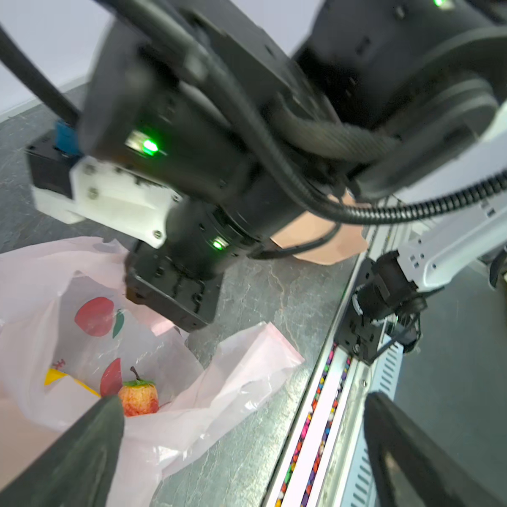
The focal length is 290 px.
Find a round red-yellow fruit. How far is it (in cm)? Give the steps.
Location: (140, 397)
Edges: (119, 394), (155, 388)
Span in the image = sqrt((155 - 119)**2 + (394 - 388)**2) = 36 px
Actual span ~ 4.2 cm
Depth = focal length * actual span / span in the image = 290 * 4.2 / 36 = 33.8 cm
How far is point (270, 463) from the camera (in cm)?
37.6
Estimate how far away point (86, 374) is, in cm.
37.5
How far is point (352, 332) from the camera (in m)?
0.491
